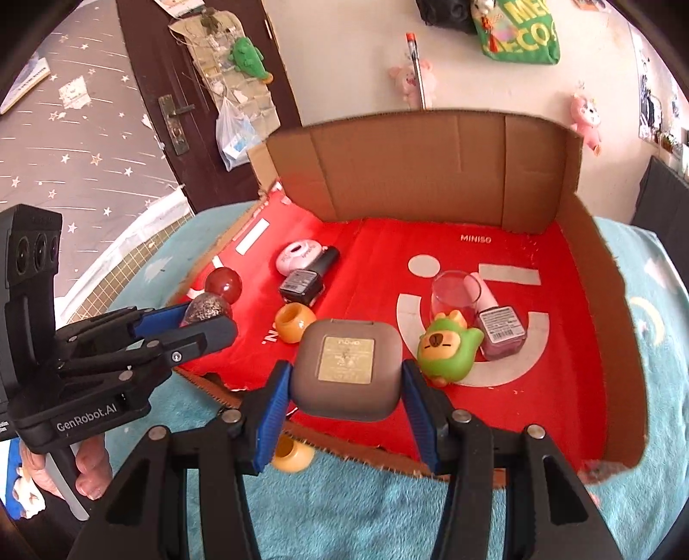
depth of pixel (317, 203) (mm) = 337
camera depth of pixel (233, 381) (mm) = 192
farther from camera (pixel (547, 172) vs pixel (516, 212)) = pixel (516, 212)
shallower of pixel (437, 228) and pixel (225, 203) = pixel (437, 228)
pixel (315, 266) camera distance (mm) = 264
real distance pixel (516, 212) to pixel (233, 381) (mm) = 327
